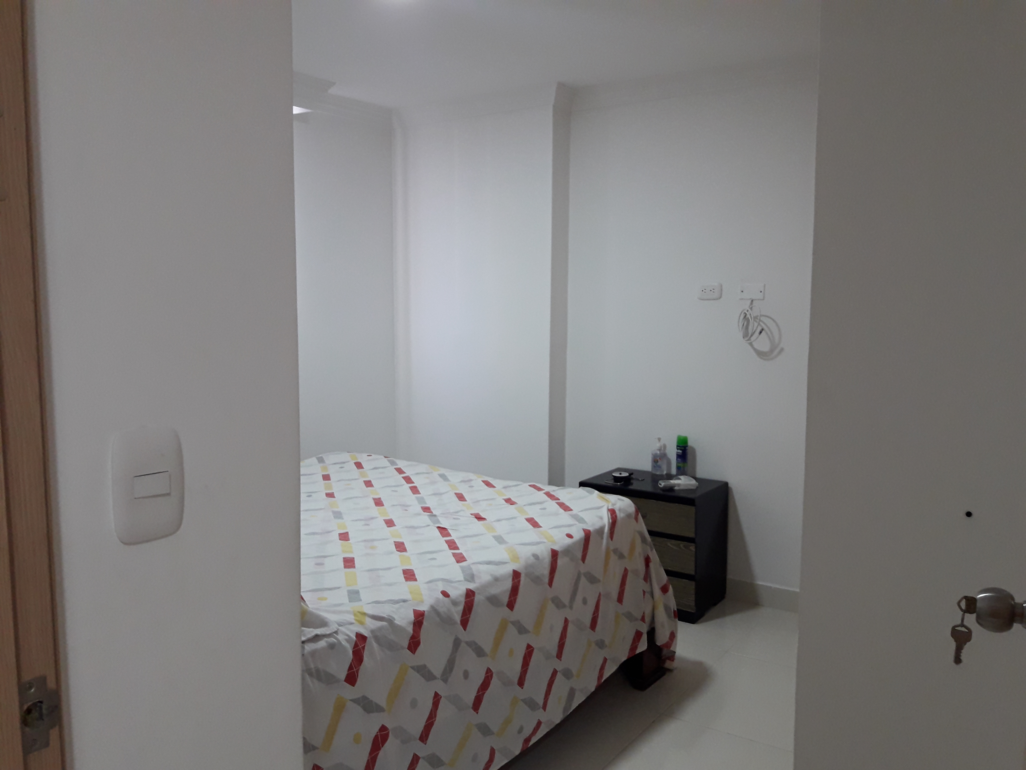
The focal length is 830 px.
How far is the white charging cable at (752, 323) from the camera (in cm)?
358.0
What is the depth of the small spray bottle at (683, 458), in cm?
382.0
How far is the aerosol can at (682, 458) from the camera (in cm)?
382.0
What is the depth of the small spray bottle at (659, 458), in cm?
389.4
